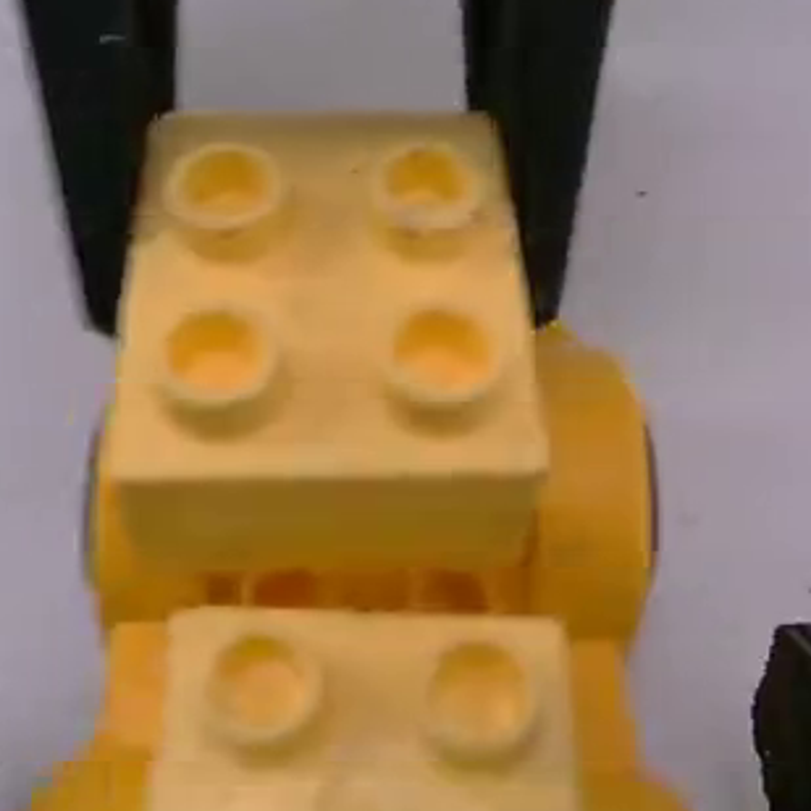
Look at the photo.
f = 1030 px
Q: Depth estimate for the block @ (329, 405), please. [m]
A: About 0.077 metres from the camera.
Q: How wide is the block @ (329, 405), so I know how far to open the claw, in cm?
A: I'd say 3.2 centimetres.
